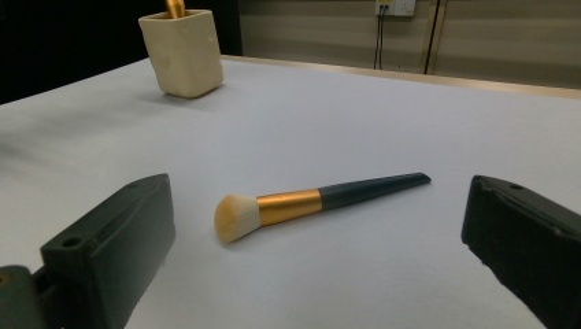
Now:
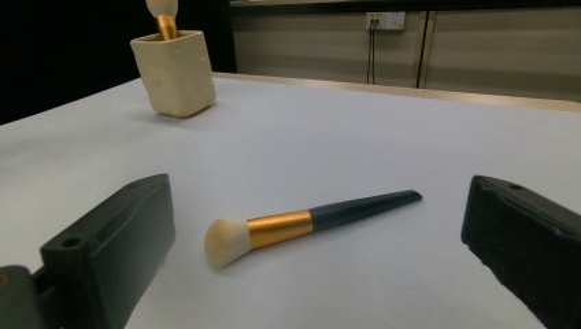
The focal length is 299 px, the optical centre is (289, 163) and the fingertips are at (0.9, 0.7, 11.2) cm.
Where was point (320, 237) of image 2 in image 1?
[328, 216]
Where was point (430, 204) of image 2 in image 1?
[439, 188]
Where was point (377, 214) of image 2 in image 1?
[386, 195]
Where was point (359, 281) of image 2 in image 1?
[367, 259]
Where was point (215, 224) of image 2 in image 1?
[226, 199]
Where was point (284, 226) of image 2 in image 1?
[293, 204]
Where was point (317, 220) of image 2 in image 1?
[326, 199]
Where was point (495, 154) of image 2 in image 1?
[504, 140]
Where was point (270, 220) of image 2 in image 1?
[280, 197]
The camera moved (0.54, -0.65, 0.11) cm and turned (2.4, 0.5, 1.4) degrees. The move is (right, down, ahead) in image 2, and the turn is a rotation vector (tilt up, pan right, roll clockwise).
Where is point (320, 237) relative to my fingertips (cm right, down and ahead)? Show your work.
Match in image 1: (328, 216)
Lens distortion: small
Without the rotation = (328, 216) rotated by (-2.4, -0.5, -1.4) degrees = (327, 228)
Shift in y = 228 - 237 = -9 px, too small to triangulate
Estimated depth ≈ 21.9 cm
Right of the camera = (x - centre x) * depth / focal length = (320 - 289) * 21.9 / 299 = 2.3 cm
Down from the camera = (y - centre y) * depth / focal length = (237 - 163) * 21.9 / 299 = 5.4 cm
Offset = (right, down, depth) - fingertips = (2.3, 5.4, 21.9) - (0.9, 0.7, 11.2) = (1.4, 4.7, 10.7) cm
Between the fingers? no
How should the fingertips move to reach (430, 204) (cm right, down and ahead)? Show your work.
Match in image 1: (439, 188)
Lens distortion: small
Without the rotation = (439, 188) rotated by (-2.4, -0.5, -1.4) degrees = (437, 197)
Shift in x = 437 - 430 = 7 px, too small to triangulate
Estimated depth ≈ 23.7 cm
Right of the camera = (x - centre x) * depth / focal length = (430 - 289) * 23.7 / 299 = 11.2 cm
Down from the camera = (y - centre y) * depth / focal length = (204 - 163) * 23.7 / 299 = 3.2 cm
Offset = (right, down, depth) - fingertips = (11.2, 3.2, 23.7) - (0.9, 0.7, 11.2) = (10.3, 2.5, 12.5) cm
Between the fingers? no
